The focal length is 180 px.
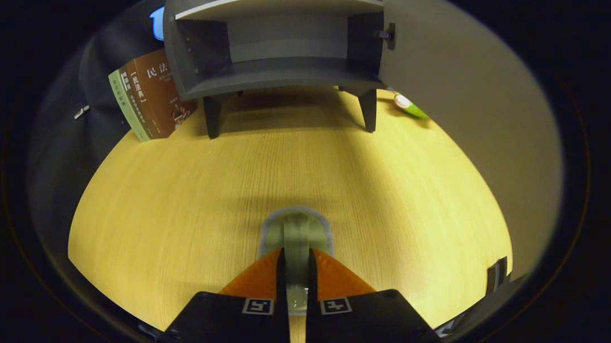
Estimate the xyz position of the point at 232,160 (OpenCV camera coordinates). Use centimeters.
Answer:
(-12.3, -2.2, 29.4)

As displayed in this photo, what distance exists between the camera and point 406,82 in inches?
7.26

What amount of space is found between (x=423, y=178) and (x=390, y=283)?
0.198 m

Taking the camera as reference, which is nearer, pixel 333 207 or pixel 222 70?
pixel 333 207

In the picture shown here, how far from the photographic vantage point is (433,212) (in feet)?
0.709

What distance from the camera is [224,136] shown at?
34.7 cm

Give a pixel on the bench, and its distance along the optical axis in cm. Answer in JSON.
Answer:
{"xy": [186, 193], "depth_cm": 24.5}

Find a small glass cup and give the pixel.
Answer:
(296, 234)

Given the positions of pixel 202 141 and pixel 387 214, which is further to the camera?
pixel 202 141

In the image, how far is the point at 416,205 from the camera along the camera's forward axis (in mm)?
226

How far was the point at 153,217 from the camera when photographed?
208mm

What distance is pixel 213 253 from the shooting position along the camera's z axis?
0.589 feet

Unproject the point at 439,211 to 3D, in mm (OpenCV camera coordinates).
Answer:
(200, 66, 215)

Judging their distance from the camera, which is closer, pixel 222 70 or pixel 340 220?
pixel 340 220

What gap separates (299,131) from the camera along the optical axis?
0.349 m

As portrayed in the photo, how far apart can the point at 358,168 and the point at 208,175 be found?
24.1 cm

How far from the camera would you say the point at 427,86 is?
0.487 ft

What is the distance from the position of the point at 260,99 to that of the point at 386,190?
42.5 centimetres

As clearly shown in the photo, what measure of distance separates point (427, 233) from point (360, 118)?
1.000 ft
